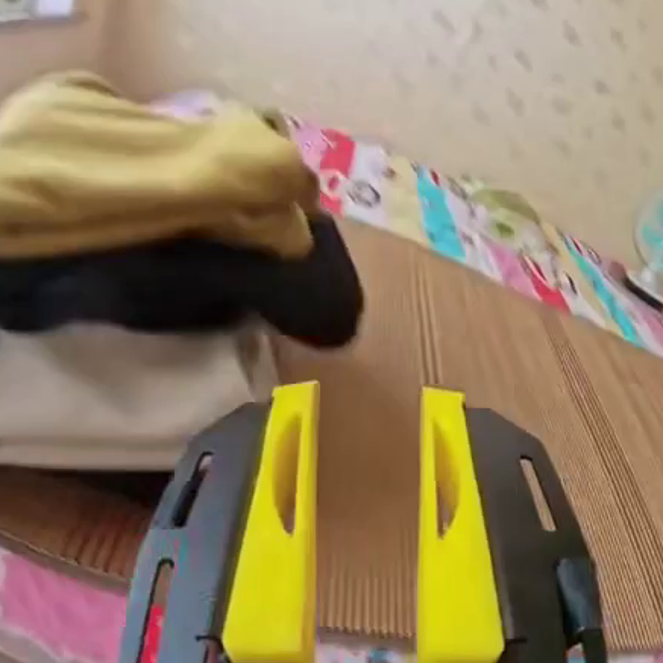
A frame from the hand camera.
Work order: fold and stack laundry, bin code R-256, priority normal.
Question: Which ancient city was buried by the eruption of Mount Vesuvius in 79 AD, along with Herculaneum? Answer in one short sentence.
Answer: Pompeii was buried by that eruption.

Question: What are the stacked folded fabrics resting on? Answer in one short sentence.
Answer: They are resting on a brown ribbed surface.

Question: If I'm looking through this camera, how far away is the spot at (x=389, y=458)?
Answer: 18.7 inches.

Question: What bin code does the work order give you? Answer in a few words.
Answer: Bin code R-256

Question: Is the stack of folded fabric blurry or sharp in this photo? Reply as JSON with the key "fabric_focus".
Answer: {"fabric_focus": "blurry"}

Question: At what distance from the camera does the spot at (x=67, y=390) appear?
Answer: Close to 11.0 inches.

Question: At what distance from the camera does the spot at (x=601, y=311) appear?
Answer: Depth: 45.3 inches.

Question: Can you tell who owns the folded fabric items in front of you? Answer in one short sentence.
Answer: No, I can't tell from the photo who owns them.

